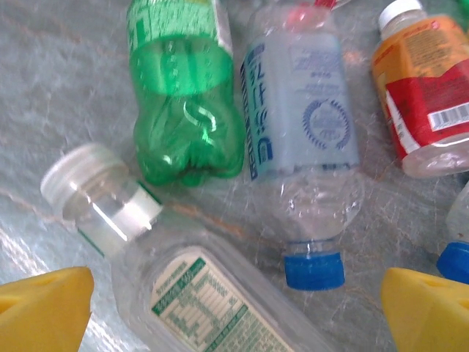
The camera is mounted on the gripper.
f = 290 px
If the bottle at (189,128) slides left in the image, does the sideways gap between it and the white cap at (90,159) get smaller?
yes
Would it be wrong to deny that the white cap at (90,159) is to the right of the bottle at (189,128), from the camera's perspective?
no
